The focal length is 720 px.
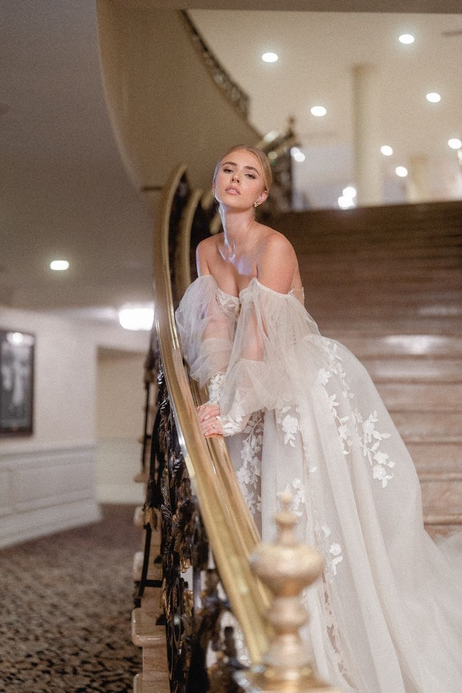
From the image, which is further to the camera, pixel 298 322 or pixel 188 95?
pixel 188 95

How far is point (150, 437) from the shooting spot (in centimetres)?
418

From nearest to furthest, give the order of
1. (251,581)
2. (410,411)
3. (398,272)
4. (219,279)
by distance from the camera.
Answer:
(251,581) < (219,279) < (410,411) < (398,272)

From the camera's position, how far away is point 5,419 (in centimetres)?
962

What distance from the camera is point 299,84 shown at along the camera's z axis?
1184cm

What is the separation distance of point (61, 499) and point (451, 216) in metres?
6.67

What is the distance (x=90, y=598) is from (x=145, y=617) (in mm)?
3602

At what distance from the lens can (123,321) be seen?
27.3ft

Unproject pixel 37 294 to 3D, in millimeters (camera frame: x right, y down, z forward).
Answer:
(-2471, -661, 9227)

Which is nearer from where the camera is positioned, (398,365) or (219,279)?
(219,279)

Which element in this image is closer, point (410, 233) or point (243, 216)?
point (243, 216)

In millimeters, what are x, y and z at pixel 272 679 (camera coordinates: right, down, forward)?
(77, 612, 1328)

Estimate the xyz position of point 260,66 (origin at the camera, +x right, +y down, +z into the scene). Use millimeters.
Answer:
(455, -4279, 11039)

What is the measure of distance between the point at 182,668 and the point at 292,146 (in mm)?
9484

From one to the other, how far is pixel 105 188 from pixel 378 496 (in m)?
3.66

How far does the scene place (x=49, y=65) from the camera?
3.80 metres

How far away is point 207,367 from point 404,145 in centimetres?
1373

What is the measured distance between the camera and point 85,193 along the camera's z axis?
18.1 feet

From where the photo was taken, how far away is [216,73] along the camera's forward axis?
9.23 m

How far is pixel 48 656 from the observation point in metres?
4.57

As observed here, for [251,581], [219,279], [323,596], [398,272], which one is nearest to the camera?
[251,581]

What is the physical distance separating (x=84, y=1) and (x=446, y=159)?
14053 millimetres

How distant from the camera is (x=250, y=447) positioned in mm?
2557
